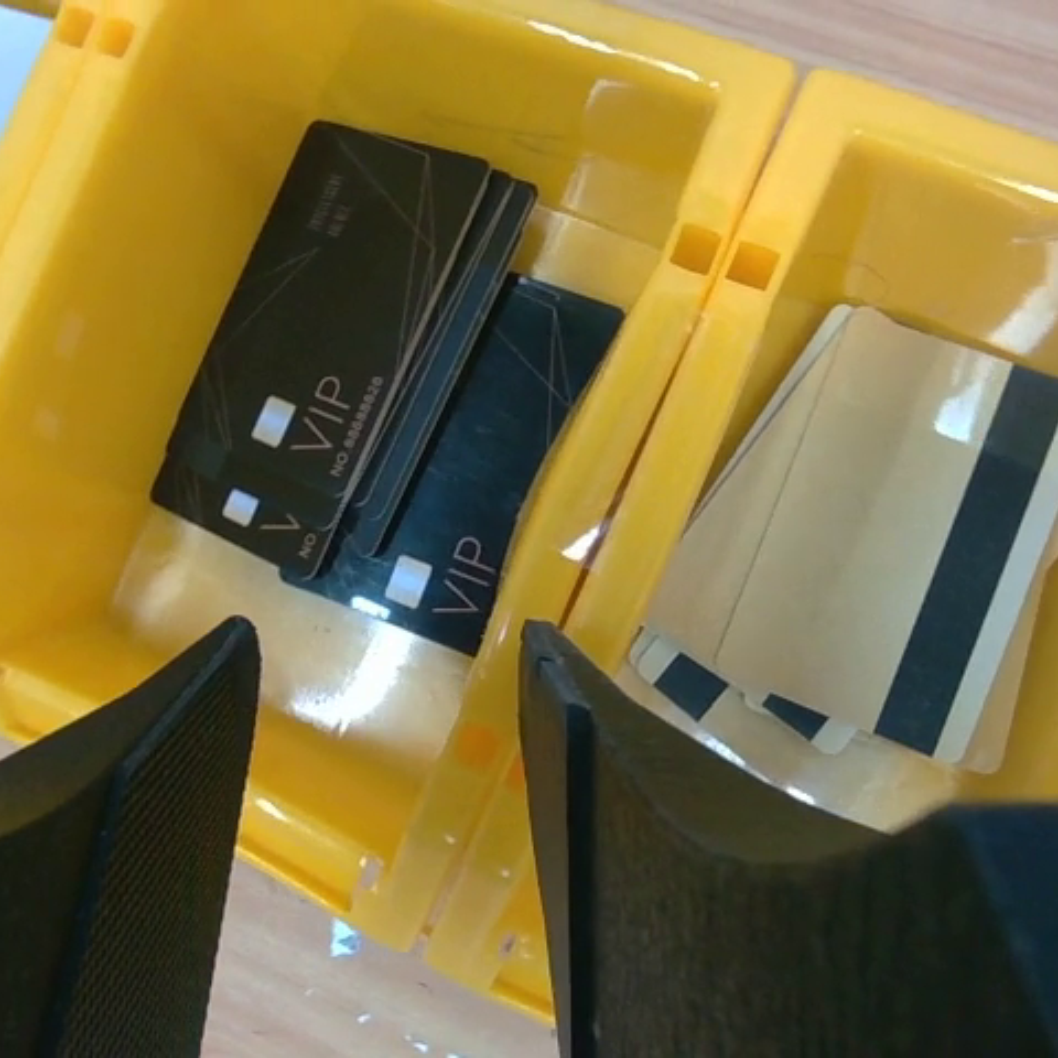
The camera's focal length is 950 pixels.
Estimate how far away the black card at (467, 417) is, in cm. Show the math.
Actual span ≈ 8.6 cm
Endpoints: (380, 618), (528, 281)
Span in the image = sqrt((528 - 380)^2 + (618 - 281)^2) = 368 px
Distance from the camera = focal length * actual span / span in the image = 950 * 8.6 / 368 = 22.2 cm
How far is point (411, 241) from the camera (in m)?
0.223
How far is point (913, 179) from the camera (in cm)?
15.3
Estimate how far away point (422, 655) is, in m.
0.227
